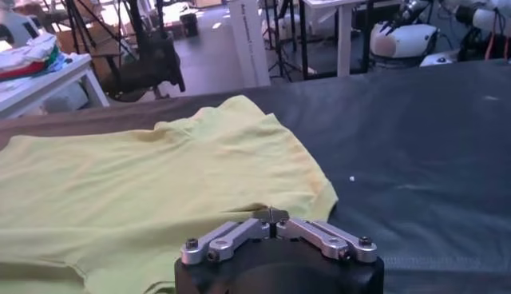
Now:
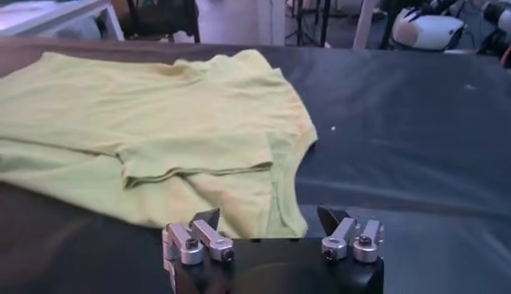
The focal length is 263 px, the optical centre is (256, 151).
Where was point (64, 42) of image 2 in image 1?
[34, 121]
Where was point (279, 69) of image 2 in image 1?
[272, 114]
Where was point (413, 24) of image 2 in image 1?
[389, 37]
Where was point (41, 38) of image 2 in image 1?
[11, 120]
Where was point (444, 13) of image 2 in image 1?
[415, 22]
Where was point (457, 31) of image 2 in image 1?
[432, 36]
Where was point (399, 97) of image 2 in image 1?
[416, 124]
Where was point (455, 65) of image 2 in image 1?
[463, 75]
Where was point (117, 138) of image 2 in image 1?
[92, 237]
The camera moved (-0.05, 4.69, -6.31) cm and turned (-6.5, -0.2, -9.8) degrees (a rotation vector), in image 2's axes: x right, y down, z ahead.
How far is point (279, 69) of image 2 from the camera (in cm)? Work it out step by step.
In image 1: (272, 114)
Lens distortion: small
With the camera's turn undone = (272, 114) rotated by (6.5, 0.2, 9.8) degrees = (282, 87)
Shift in y = 87 - 69 = 18 px
Pixels from centre = 87 - 151 = -64 px
Depth = (focal length * move down - pixels from centre * move ahead) / shift = (263 * 4.69 - (-64) * (-6.31)) / 18 = (1233.47 - 403.84) / 18 = 829.63 / 18 = 46.1 cm
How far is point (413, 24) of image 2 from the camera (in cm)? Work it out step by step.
In image 1: (389, 37)
Lens distortion: small
With the camera's turn undone = (389, 37) rotated by (6.5, 0.2, 9.8) degrees = (418, 26)
Shift in x = 418 - 413 = 5 px, too small to triangulate
Depth ~ 228.8 cm
